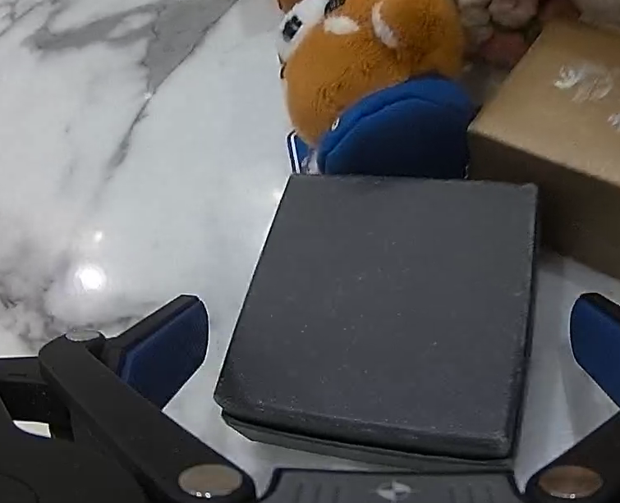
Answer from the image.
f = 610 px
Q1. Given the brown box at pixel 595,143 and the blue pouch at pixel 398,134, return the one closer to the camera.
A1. the brown box

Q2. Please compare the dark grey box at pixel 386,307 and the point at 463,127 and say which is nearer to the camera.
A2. the dark grey box at pixel 386,307

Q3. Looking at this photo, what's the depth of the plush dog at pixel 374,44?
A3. around 154 millimetres

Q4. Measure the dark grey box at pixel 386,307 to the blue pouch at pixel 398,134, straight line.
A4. around 47 millimetres

